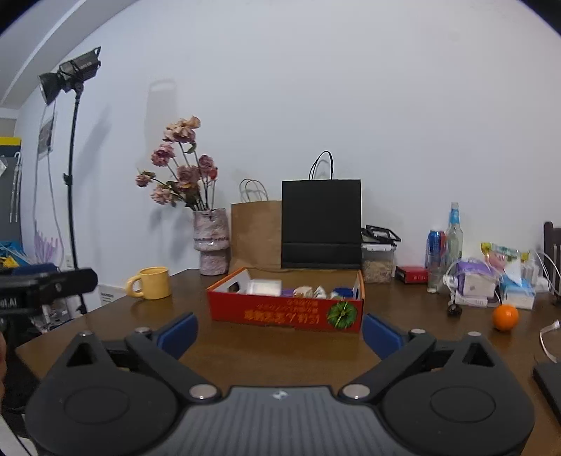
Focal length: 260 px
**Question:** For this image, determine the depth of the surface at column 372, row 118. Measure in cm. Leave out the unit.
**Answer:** 78.6

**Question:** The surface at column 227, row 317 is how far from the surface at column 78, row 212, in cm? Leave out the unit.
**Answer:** 144.7

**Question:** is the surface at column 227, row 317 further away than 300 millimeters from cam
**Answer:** Yes

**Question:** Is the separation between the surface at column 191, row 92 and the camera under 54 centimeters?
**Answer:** No

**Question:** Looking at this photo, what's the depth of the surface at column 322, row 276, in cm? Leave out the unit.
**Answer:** 70.8

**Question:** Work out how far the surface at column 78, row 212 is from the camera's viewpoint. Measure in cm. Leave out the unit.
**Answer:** 127.8

